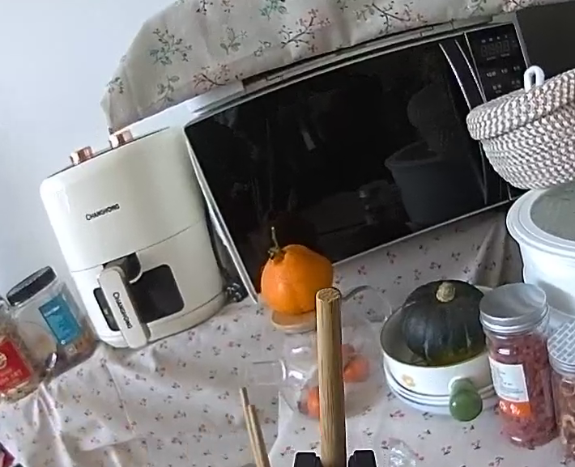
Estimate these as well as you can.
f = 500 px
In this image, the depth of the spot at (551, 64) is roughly 779 mm.
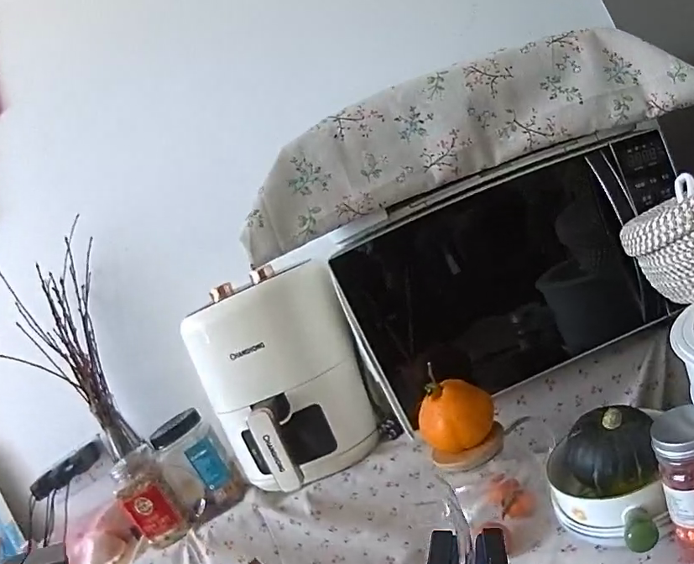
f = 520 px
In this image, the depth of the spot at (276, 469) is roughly 640 mm.
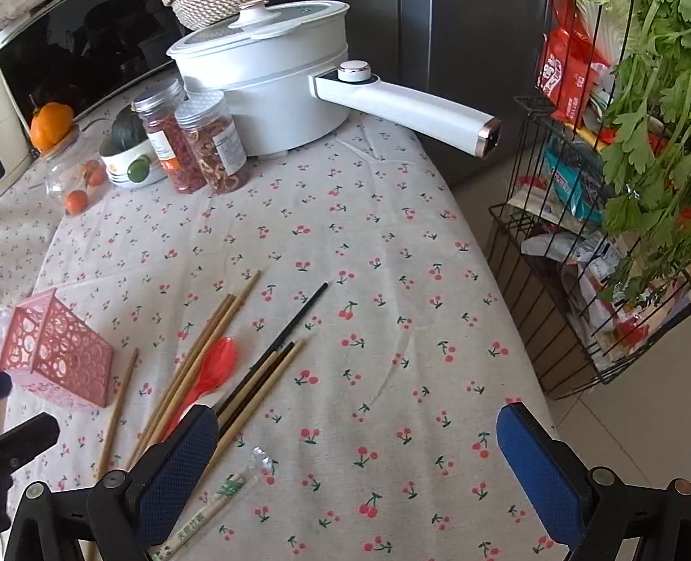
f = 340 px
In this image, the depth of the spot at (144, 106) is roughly 290 mm.
